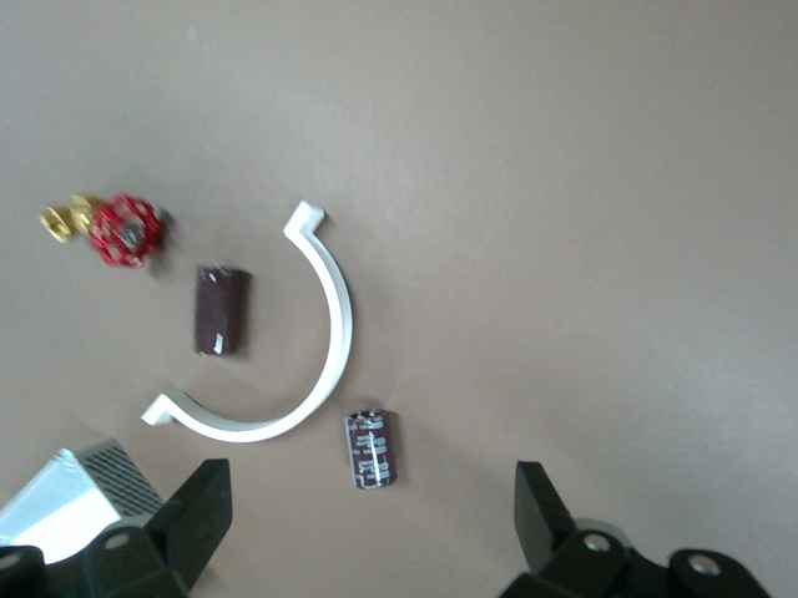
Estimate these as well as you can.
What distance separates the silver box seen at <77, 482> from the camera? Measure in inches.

around 13.5 inches

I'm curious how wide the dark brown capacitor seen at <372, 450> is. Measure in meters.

around 0.028 meters

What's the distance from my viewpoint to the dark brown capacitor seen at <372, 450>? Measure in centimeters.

around 31.4 centimeters

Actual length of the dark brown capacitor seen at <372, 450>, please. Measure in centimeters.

around 5.0 centimeters

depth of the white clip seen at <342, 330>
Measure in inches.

around 12.5 inches

